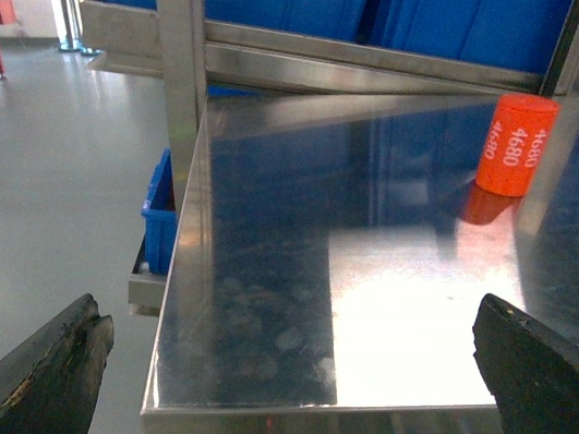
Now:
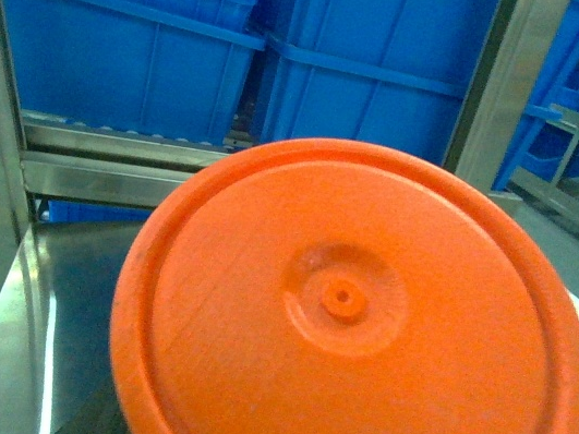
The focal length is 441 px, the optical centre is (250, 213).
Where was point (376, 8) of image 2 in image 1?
out of view
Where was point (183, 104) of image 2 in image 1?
[318, 11]
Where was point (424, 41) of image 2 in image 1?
out of view
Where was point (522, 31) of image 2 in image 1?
out of view
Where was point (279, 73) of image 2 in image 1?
out of view
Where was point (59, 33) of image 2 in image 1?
out of view
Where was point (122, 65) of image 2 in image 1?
out of view
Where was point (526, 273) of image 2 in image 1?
out of view
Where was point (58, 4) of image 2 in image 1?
out of view
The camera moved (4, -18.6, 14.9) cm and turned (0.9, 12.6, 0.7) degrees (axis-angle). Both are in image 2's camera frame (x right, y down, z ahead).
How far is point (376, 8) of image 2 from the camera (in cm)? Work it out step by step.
Same point in image 1: out of view, so can't triangulate
Depth ≈ 56.9 cm
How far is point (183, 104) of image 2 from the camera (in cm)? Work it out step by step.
Same point in image 1: (318, 11)
Lens distortion: small
Corrected for the turn = (318, 11) rotated by (-0.9, -12.6, -0.7) degrees = (218, 21)
Parallax in y = 21 − 104 = -83 px
Pixels from centre = 21 − 213 = -192 px
Depth = (focal length × move down − pixels from centre × move ahead) / parallax = (441 × (-18.6) − (-192) × 14.9) / (-83) = (-8202.6 − (-2860.8)) / (-83) = -5341.8 / (-83) = 64.4 cm
